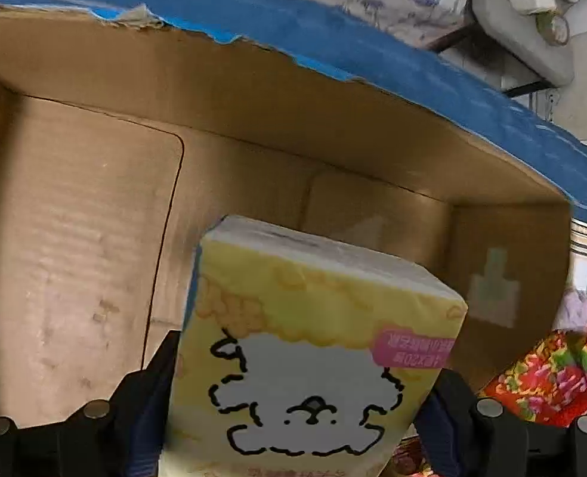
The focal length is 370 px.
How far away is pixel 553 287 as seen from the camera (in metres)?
0.177

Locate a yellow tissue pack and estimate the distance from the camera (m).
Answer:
(306,370), 0.082 m

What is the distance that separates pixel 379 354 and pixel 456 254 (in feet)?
0.689

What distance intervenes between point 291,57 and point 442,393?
111mm

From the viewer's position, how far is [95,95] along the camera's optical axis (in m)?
0.165

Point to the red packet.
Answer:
(556,382)

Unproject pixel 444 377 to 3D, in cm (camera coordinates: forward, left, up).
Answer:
(9.3, -4.3, -4.0)

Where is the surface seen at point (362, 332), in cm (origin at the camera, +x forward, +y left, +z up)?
(8.1, -1.6, -2.2)

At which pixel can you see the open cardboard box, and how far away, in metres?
(61, 203), 0.186 metres

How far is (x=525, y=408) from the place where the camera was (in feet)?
0.439

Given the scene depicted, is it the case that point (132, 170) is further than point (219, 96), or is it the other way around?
point (132, 170)

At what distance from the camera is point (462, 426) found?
0.239 feet

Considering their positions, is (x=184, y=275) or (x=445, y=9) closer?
(x=184, y=275)

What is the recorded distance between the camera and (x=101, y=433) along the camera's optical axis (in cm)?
6.6

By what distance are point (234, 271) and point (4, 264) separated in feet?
0.635

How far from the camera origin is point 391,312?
0.265ft

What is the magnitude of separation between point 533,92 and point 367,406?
4.223ft

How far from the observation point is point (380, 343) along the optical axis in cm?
8.2

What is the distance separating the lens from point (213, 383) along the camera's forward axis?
81mm

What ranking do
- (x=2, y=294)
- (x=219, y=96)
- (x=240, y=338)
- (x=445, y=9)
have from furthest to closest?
(x=445, y=9) → (x=2, y=294) → (x=219, y=96) → (x=240, y=338)
